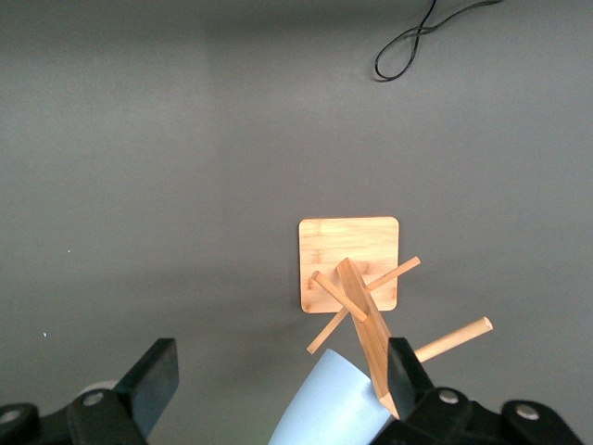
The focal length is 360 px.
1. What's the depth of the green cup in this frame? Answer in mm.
not in this picture
